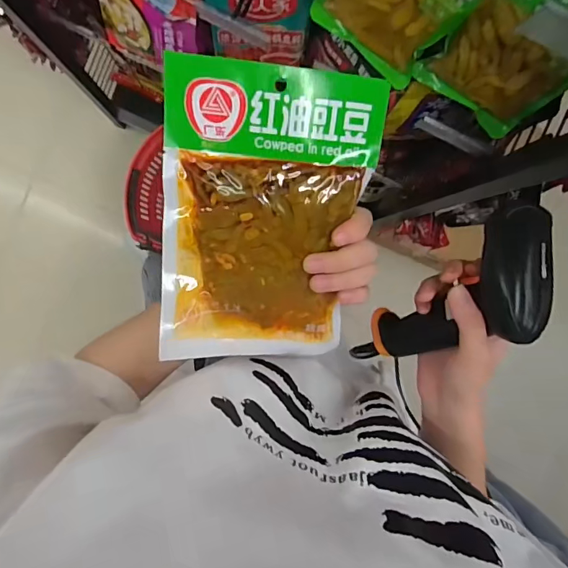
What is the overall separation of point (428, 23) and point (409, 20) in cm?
2.1

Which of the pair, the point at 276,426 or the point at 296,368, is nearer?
the point at 276,426

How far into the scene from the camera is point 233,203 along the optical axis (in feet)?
0.971

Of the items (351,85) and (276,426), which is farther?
(276,426)

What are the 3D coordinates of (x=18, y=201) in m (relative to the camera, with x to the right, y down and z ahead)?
(-0.937, -0.290, 1.573)

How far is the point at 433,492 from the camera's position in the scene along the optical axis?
0.297m

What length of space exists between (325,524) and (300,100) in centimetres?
25.7

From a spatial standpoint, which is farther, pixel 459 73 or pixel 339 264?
pixel 459 73

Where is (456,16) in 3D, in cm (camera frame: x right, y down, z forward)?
(17.4, -27.1, 45.1)

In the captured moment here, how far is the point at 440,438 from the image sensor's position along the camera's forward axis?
39.3 cm

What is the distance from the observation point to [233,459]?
277 mm

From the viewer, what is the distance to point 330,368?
1.714ft

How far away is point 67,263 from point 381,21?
1.499 m

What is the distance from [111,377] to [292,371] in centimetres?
15.5

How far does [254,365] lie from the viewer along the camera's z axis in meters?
0.369

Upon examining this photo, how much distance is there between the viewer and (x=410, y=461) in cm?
31.9

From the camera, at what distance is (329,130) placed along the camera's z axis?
29.2 centimetres

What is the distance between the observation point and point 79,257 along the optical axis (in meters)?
1.674

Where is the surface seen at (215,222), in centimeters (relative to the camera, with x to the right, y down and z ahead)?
(-4.6, -4.1, 30.0)

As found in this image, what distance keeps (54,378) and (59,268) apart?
1.490 meters

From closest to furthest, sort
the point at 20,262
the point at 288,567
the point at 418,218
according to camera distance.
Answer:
the point at 288,567, the point at 418,218, the point at 20,262

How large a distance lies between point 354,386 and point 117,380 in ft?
0.738

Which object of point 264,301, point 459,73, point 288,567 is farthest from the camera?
point 459,73
